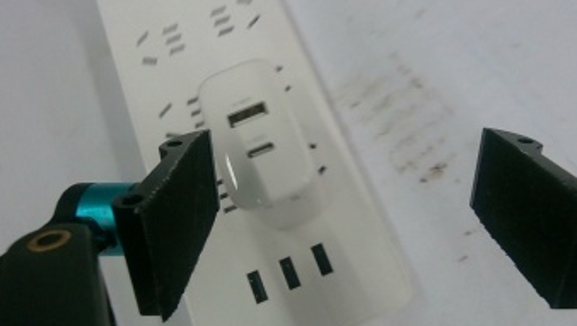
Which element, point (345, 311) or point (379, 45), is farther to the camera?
point (379, 45)

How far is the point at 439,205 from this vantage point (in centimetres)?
17.8

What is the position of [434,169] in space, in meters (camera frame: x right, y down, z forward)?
(0.074, 0.003, 0.184)

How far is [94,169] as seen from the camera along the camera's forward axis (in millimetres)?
204

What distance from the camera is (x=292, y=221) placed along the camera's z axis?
0.154 m

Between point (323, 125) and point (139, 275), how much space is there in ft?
0.352

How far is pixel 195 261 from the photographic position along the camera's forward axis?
9.6cm

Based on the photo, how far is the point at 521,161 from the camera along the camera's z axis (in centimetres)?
8.2

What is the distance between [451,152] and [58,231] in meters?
0.171

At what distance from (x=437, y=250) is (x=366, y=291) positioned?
0.052m

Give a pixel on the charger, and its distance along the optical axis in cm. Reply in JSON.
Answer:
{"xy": [265, 152], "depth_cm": 16.4}

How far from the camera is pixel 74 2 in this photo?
23.9cm

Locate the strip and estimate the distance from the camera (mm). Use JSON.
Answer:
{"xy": [296, 309], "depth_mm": 143}

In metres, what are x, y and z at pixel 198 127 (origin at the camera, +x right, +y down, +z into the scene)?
(-0.040, -0.016, 0.172)

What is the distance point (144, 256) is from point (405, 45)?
0.601 ft

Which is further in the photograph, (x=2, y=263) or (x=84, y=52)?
(x=84, y=52)

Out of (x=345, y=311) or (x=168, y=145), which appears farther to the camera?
(x=345, y=311)

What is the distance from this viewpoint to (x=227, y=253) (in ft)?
0.501

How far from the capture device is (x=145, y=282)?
3.00 inches
